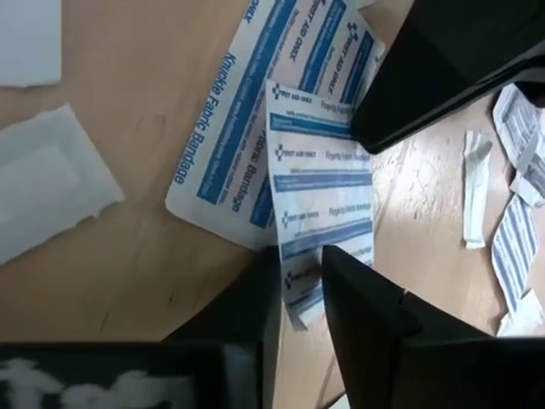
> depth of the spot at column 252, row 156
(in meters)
0.103m from the camera.
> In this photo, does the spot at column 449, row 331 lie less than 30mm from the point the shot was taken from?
no
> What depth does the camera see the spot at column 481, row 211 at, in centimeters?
I'd estimate 19.3cm.
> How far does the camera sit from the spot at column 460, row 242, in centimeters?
About 18.0cm.
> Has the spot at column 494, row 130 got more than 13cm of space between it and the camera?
yes
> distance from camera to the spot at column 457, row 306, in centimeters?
About 18.1cm.
